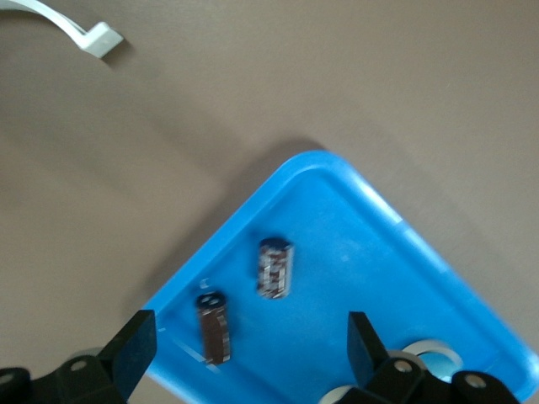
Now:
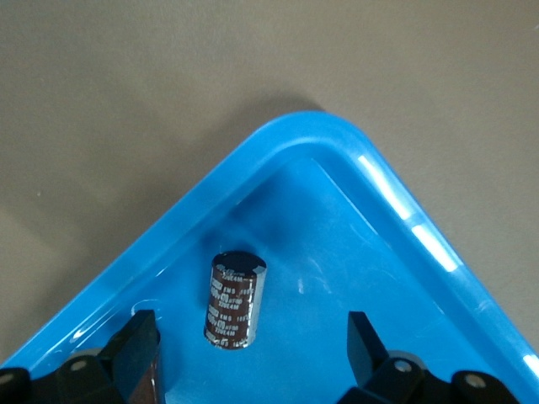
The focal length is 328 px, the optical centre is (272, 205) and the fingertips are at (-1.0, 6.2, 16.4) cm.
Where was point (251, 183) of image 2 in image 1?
[280, 195]
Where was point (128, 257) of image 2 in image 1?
[203, 251]
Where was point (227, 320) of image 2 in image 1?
[271, 280]
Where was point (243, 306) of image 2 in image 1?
[280, 270]
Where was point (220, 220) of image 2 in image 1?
[261, 220]
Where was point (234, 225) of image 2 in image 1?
[270, 221]
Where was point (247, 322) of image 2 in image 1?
[283, 281]
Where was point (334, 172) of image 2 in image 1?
[332, 185]
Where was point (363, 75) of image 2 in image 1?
[344, 122]
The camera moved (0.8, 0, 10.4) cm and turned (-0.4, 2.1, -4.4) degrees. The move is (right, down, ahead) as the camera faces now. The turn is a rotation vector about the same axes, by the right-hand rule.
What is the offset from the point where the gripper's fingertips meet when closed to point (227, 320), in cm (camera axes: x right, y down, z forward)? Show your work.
In image 1: (271, 280)
Lens distortion: small
Corrected for the turn = (271, 280) rotated by (0.4, -2.1, 4.4) degrees = (253, 277)
Disparity in y = 277 - 320 = -43 px
Pixels from centre = 277 - 205 = 72 px
Depth = (focal length * move down - pixels from centre * move ahead) / disparity = (328 * 0 - 72 * 10.4) / (-43) = (0 - 748.8) / (-43) = -748.8 / (-43) = 17.4 cm
Right of the camera = (x - centre x) * depth / focal length = (227 - 272) * 17.4 / 328 = -2.4 cm
Down from the camera = (y - centre y) * depth / focal length = (320 - 205) * 17.4 / 328 = 6.1 cm
From the fingertips = (right, down, depth) - fingertips = (-2.4, 6.1, 17.4) - (-1.0, 6.2, 16.4) = (-1.4, -0.1, 1.0) cm
Between the fingers? maybe
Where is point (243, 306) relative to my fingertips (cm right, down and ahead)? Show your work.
In image 1: (280, 270)
Lens distortion: small
Corrected for the turn = (280, 270) rotated by (0.4, -2.1, 4.4) degrees = (263, 268)
Disparity in y = 268 - 306 = -38 px
Pixels from centre = 268 - 205 = 63 px
Depth = (focal length * move down - pixels from centre * move ahead) / disparity = (328 * 0 - 63 * 10.4) / (-38) = (0 - 655.2) / (-38) = -655.2 / (-38) = 17.2 cm
Right of the camera = (x - centre x) * depth / focal length = (243 - 272) * 17.2 / 328 = -1.5 cm
Down from the camera = (y - centre y) * depth / focal length = (306 - 205) * 17.2 / 328 = 5.3 cm
From the fingertips = (right, down, depth) - fingertips = (-1.5, 5.3, 17.2) - (-1.0, 6.2, 16.4) = (-0.5, -0.9, 0.8) cm
Between the fingers? maybe
